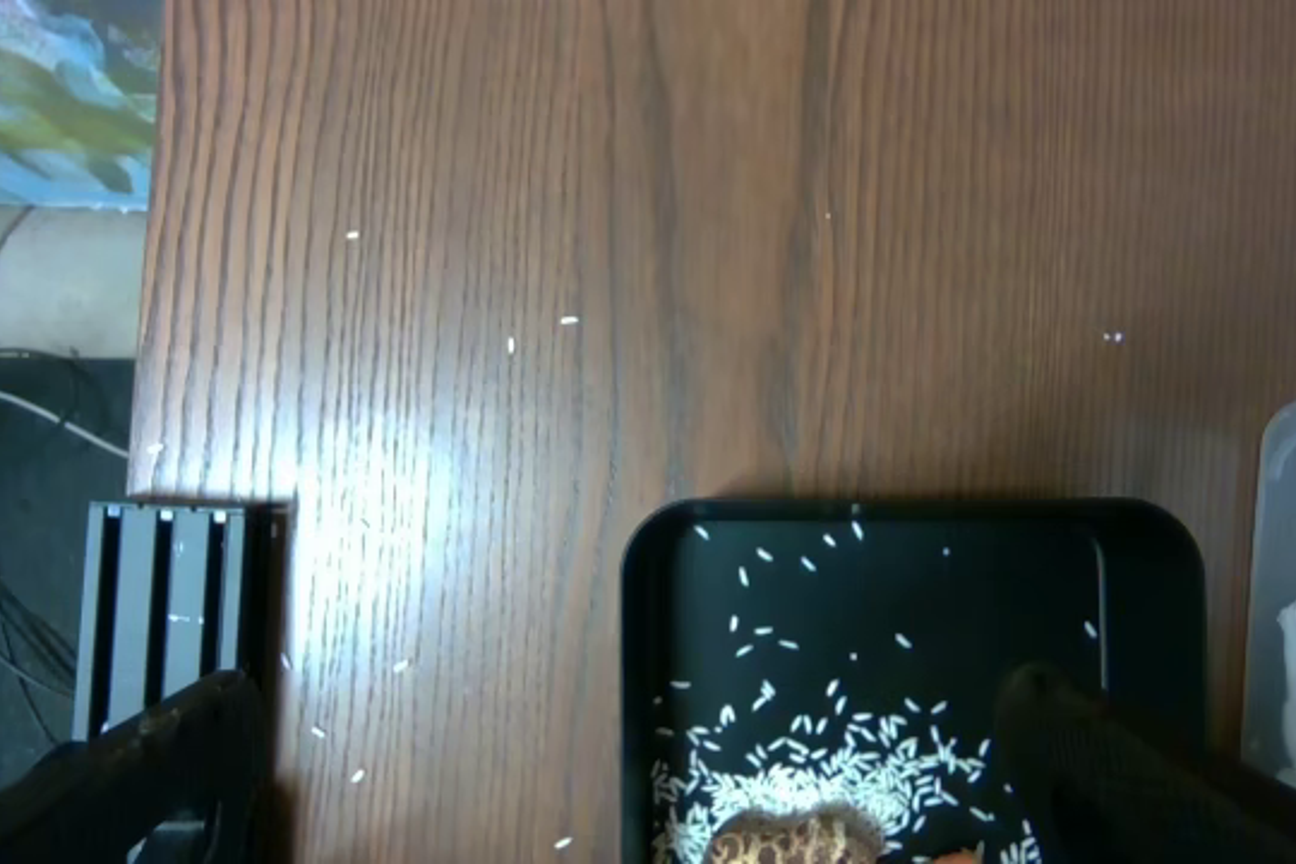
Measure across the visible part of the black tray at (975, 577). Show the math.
Physical size ≈ 18.9 cm
Edge pixels: (622, 680), (1203, 680)
Size in pixels = 1203 − 622 = 581 px
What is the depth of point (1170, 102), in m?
0.29
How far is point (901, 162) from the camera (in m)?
0.30
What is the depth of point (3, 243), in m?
1.16
